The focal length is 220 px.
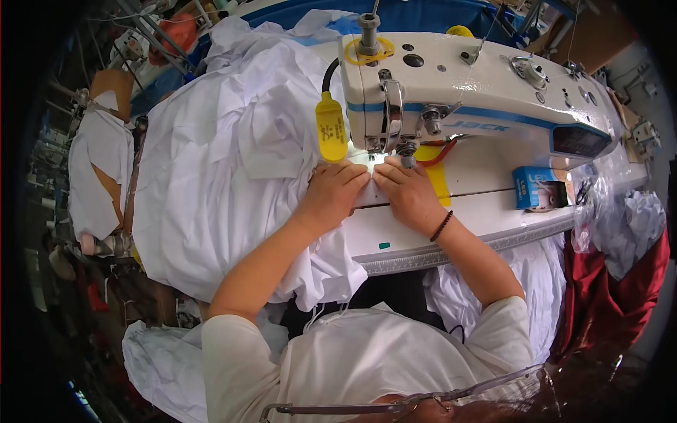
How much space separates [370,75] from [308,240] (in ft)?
0.805

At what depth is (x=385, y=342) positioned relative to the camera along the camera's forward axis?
0.262 meters

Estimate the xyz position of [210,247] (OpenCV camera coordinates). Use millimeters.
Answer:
(-275, 72, 347)

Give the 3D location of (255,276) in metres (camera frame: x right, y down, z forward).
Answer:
(-0.147, 0.099, 0.288)

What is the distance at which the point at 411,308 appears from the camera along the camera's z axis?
513mm

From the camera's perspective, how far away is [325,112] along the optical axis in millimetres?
193

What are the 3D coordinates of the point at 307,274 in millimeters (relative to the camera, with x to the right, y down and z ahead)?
(-69, 98, 312)

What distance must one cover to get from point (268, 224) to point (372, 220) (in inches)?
6.90

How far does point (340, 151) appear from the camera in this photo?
0.642 ft

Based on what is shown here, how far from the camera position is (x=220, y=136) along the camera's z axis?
1.084 ft

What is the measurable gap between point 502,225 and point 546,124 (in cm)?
22.6

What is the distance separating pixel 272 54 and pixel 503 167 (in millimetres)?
534

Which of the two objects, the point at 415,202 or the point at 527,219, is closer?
the point at 415,202

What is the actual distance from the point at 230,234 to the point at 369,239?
0.817 feet

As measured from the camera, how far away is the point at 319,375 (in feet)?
0.638

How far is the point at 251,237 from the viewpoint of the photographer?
35.9 cm

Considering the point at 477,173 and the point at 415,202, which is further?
the point at 477,173

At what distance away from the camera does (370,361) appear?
22.1 centimetres

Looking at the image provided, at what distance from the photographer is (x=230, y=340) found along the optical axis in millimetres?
204

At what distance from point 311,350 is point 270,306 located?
17.49 inches
